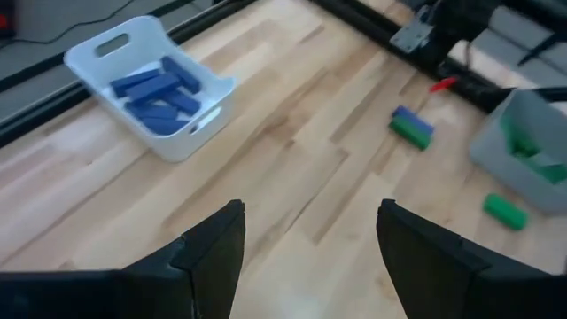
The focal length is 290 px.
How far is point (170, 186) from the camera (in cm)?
39.2
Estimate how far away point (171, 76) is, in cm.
43.6
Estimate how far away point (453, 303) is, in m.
0.064
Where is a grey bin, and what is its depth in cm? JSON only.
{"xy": [527, 141], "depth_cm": 51.2}
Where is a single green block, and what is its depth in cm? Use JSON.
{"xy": [505, 211], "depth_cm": 44.7}
